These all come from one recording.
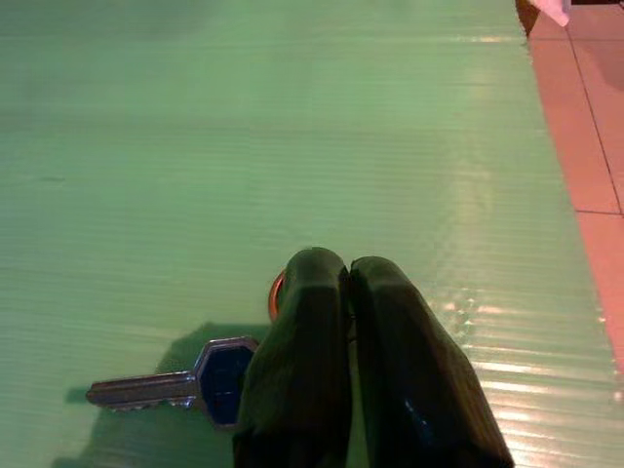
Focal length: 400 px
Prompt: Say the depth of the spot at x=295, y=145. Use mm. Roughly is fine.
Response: about 143 mm

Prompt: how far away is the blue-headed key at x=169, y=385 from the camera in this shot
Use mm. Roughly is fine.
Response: about 100 mm

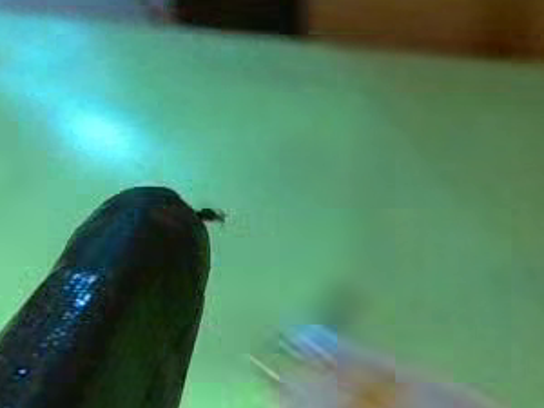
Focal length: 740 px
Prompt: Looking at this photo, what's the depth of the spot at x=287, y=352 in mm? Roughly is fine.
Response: about 317 mm

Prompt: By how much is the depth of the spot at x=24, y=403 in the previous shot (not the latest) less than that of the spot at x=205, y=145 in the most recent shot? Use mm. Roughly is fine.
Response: 344 mm

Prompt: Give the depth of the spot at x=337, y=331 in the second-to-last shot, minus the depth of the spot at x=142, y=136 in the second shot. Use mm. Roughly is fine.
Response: -392 mm

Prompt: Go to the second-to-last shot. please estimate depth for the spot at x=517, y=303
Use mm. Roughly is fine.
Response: about 111 mm

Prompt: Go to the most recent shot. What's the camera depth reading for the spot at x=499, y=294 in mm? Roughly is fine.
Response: about 338 mm

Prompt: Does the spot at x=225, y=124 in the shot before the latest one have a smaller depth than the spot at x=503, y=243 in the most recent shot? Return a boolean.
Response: true

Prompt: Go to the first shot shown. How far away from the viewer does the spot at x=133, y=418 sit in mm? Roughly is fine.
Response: about 99 mm

